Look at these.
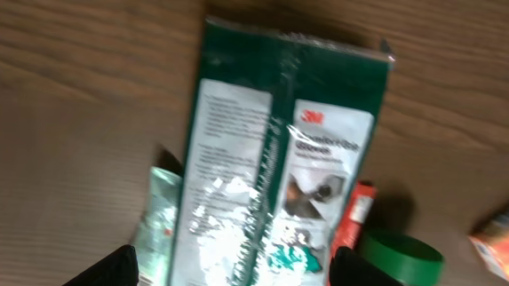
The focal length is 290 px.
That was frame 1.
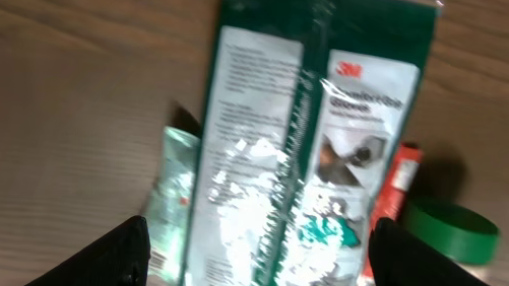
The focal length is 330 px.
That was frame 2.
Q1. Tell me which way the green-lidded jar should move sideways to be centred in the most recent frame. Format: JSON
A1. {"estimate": "left"}

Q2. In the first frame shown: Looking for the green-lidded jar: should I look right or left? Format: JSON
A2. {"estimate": "right"}

